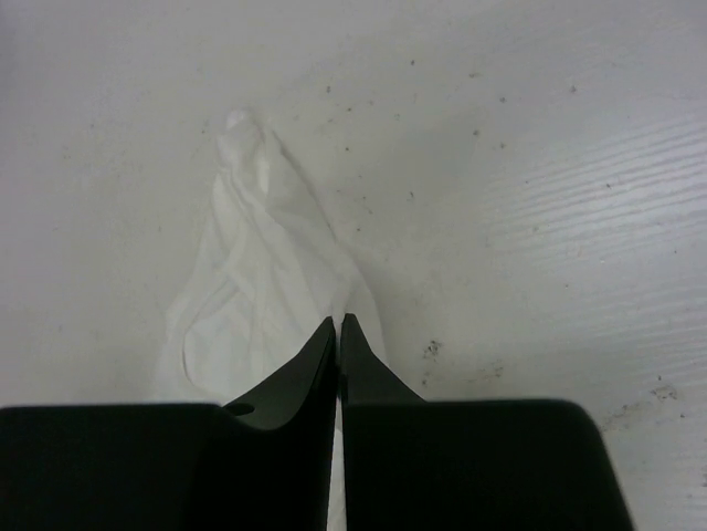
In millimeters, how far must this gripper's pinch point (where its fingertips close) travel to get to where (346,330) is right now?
20

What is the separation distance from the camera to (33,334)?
39.4 cm

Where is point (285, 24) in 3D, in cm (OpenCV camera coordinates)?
(-4.4, -15.4, 27.2)

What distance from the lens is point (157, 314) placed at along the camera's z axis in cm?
31.6

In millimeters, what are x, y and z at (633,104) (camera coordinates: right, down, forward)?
(118, -70, 182)

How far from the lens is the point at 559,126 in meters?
0.196

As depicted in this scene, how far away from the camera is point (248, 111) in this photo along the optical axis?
284mm

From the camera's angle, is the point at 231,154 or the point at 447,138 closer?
the point at 447,138

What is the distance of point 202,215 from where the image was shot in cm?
29.9

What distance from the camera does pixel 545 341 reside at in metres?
0.194

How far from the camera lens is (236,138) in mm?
286

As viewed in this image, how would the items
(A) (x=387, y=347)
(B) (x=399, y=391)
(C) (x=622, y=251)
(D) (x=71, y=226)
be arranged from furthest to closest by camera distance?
(D) (x=71, y=226)
(A) (x=387, y=347)
(C) (x=622, y=251)
(B) (x=399, y=391)

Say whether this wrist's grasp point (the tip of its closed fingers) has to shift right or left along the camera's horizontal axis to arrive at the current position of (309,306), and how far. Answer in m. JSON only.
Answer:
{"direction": "left", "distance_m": 0.021}

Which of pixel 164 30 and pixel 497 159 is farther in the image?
pixel 164 30

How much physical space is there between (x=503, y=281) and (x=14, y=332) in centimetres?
44.9

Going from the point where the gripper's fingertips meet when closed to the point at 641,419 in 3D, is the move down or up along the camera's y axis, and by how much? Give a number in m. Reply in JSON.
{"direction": "down", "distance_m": 0.042}

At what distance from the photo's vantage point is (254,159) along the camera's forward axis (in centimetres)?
27.8

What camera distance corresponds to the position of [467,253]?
21.2cm

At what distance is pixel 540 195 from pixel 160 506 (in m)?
0.201

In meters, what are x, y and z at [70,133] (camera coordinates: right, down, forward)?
(-0.253, -0.121, 0.381)

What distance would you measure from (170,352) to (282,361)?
0.328 ft

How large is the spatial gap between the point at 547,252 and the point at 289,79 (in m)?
0.184

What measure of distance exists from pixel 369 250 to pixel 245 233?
8.9 cm

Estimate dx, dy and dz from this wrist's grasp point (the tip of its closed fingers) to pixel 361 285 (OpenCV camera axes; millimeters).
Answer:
(8, -10, 89)

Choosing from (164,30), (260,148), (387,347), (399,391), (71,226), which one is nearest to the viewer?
(399,391)

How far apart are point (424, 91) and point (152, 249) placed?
0.733 feet

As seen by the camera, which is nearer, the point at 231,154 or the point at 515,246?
the point at 515,246
